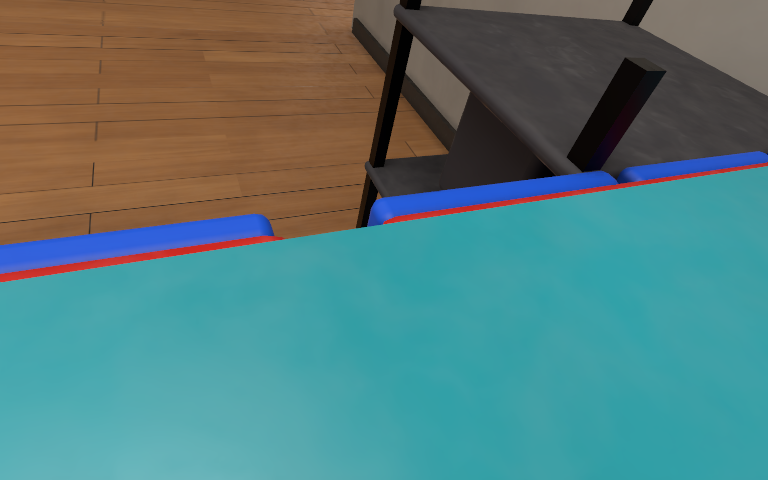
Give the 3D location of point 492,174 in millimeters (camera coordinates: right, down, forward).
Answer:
(168, -102, 650)

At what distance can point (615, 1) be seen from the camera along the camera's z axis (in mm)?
1125

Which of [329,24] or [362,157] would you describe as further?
[329,24]

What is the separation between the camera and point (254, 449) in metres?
0.126

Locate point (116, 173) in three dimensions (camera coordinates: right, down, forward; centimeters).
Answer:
(-90.4, -22.5, 141.5)

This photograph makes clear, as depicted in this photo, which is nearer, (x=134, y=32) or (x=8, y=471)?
(x=8, y=471)

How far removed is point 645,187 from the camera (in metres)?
0.281

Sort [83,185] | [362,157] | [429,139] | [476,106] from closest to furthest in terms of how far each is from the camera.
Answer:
[476,106] → [83,185] → [362,157] → [429,139]

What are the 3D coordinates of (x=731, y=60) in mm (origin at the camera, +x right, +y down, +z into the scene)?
(756, -391, 912)

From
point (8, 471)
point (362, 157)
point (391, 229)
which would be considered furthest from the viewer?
point (362, 157)

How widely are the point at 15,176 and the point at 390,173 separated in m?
1.269

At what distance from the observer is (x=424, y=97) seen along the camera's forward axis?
6.717ft

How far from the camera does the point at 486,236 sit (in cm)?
21.5

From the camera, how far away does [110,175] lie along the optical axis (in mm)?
1403

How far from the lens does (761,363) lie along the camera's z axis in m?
0.189

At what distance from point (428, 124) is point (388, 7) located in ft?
2.497

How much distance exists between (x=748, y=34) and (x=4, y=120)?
2.207 m

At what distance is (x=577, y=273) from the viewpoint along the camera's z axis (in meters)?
0.208

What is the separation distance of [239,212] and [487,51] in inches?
40.99

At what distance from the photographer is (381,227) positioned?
0.673 ft

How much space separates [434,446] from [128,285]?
0.125 meters

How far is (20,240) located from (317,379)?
1.417 metres

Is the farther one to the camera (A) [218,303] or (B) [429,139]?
(B) [429,139]
